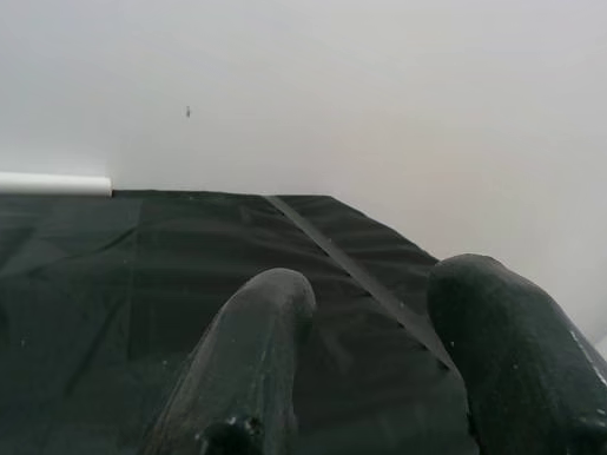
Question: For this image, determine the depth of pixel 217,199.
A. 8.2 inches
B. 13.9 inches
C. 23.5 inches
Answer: C

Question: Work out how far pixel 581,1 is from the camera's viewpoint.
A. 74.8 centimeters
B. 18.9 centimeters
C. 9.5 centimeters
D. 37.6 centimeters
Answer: A

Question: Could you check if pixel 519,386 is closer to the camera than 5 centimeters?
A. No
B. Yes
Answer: A

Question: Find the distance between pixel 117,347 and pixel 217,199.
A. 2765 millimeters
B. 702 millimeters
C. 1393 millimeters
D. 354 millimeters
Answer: D

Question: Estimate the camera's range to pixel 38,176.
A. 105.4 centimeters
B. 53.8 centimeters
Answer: B

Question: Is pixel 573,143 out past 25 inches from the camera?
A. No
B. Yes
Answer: B

